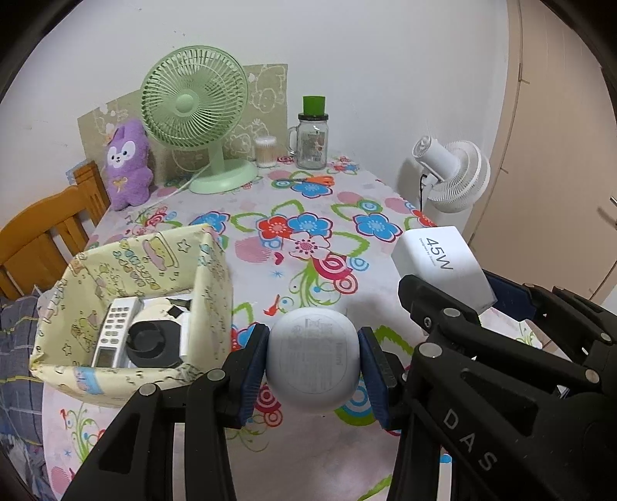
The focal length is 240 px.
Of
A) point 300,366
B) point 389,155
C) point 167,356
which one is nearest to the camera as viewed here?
point 300,366

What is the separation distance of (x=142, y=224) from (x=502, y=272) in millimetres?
1498

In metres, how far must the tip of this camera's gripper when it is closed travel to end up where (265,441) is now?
0.122

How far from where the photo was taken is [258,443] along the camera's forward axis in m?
0.159

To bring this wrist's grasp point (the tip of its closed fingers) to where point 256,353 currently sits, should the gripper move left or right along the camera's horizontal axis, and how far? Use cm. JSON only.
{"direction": "left", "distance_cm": 2.2}

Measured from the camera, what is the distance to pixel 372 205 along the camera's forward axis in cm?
43.0

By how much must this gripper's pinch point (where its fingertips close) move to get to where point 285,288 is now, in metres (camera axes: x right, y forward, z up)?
(-0.029, 0.152, 0.012)

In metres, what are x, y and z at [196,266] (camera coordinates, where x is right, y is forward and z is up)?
(-0.122, 0.233, 0.003)

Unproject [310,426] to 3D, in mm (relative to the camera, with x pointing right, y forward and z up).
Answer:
(0, 173, -136)

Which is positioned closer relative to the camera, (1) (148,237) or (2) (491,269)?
(1) (148,237)

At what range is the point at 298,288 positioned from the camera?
0.929 feet

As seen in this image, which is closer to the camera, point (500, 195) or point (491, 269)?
point (500, 195)

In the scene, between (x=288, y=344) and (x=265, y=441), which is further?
(x=265, y=441)

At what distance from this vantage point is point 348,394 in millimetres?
93

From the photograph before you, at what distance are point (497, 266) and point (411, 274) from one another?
1314 millimetres

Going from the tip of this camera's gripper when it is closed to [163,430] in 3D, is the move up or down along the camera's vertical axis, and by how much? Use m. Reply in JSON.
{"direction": "down", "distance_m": 0.016}

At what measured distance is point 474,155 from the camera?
573 millimetres

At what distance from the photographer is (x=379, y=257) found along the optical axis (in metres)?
0.327

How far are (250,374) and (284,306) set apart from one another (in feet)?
0.610

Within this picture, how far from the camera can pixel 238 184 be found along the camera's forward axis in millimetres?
481

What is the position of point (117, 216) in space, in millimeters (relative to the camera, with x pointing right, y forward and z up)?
(-465, 418, 126)

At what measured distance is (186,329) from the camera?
0.618ft

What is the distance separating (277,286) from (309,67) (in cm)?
59.6

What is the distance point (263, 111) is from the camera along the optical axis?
1.718ft

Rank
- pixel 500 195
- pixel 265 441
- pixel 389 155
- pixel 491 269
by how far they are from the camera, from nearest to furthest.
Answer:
pixel 265 441, pixel 389 155, pixel 500 195, pixel 491 269

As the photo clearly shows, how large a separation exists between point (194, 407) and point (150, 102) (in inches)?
18.85

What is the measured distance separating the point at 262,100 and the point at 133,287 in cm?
54.9
